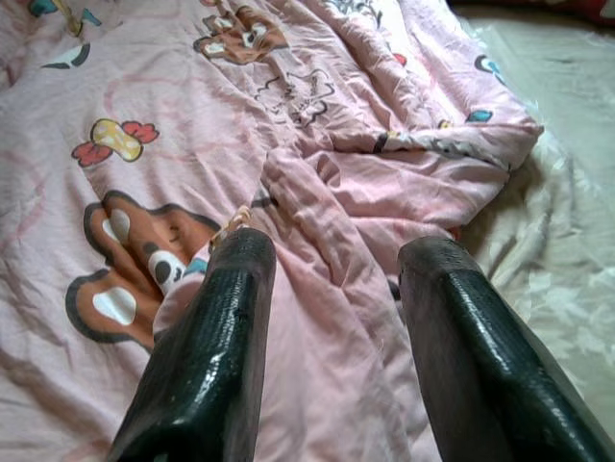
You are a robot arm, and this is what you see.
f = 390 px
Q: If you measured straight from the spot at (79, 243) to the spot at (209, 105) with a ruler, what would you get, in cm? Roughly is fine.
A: About 27cm.
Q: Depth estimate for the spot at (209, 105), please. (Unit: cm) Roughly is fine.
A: About 55cm.
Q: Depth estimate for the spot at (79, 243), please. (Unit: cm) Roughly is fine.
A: About 38cm.
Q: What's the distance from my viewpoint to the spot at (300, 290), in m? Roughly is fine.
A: About 0.30m.
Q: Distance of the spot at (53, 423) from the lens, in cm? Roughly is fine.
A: About 28cm.
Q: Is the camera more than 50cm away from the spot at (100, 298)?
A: No.
